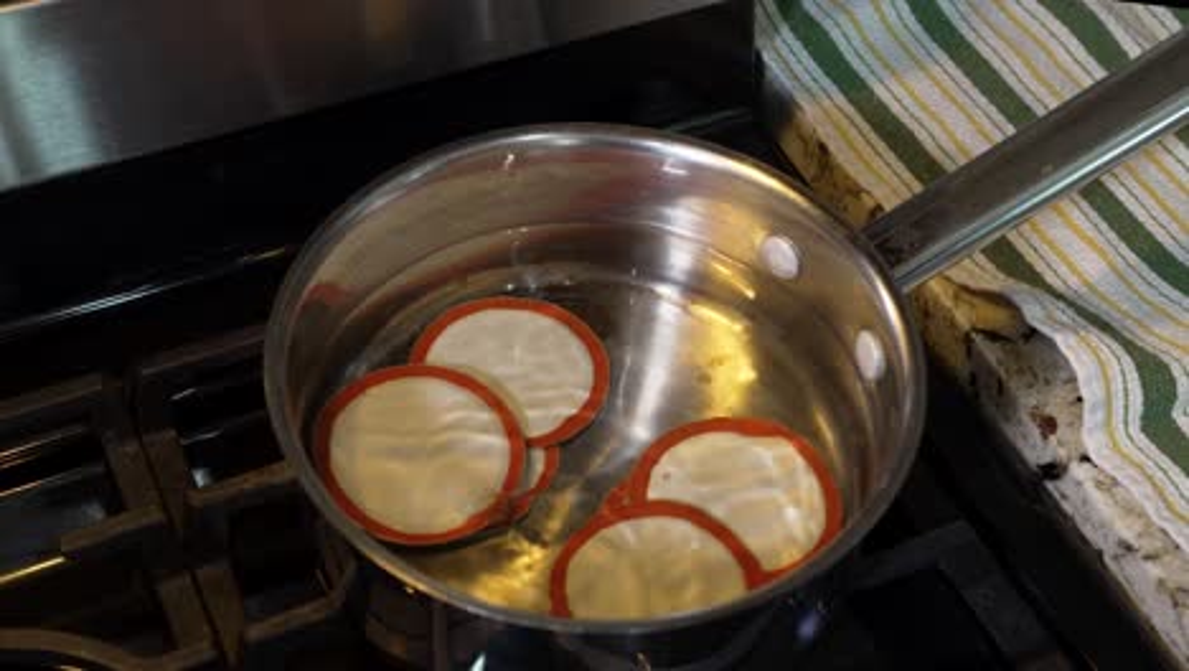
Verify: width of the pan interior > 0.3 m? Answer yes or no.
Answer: No.
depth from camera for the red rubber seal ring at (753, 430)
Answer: Relative to the camera, the red rubber seal ring at (753, 430) sits at a depth of 0.742 m.
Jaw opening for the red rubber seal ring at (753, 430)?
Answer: The physical width of the red rubber seal ring at (753, 430) comes out to 0.064 m.
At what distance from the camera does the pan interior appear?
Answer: Looking through the camera, the pan interior is about 0.794 m away.
